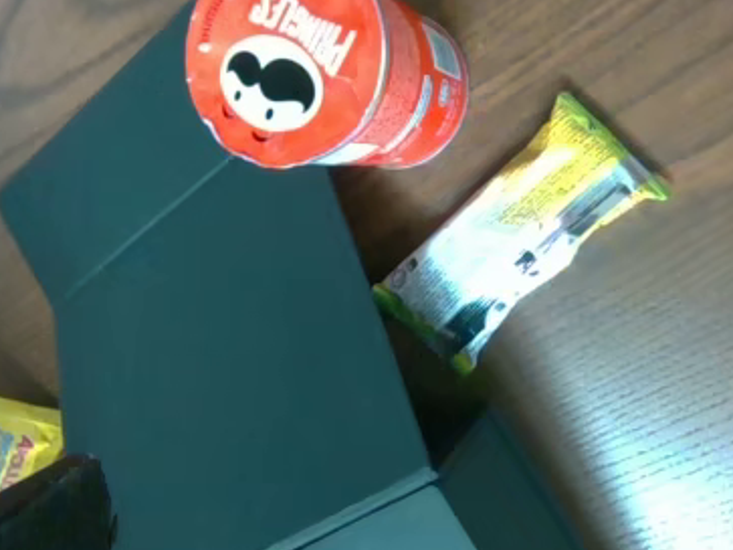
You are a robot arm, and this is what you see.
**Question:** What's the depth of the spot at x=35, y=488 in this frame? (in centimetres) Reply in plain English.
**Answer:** Roughly 8.5 cm.

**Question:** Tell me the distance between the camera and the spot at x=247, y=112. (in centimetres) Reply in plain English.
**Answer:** Approximately 21.4 cm.

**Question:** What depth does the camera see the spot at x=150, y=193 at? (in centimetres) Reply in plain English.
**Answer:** Roughly 35.1 cm.

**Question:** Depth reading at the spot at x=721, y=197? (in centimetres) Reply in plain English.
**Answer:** That's 24.6 cm.

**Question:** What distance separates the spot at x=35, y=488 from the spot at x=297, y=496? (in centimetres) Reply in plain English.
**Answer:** Around 18.0 cm, point to point.

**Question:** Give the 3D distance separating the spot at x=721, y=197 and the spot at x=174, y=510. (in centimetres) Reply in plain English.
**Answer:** Straight line: 26.2 cm.

